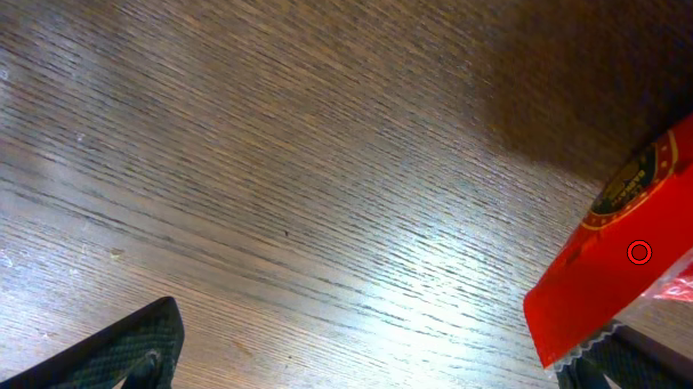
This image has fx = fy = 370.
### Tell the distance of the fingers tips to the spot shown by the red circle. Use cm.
6.3

